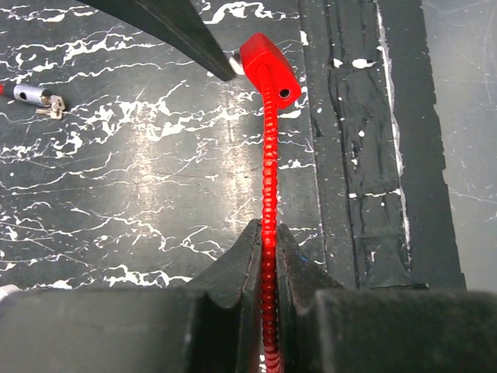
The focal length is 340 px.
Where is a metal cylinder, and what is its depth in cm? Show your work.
Location: (31, 94)
Edges: (13, 90), (48, 98)
Size in the image = √((48 − 13)² + (98 − 90)²) = 36 px
Physical size ≈ 4.6 cm
Distance = focal length × physical size / size in the image = 340 × 4.6 / 36 = 43.4 cm
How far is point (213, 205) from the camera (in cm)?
43.1
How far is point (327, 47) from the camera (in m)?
0.440
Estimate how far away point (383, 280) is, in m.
0.407
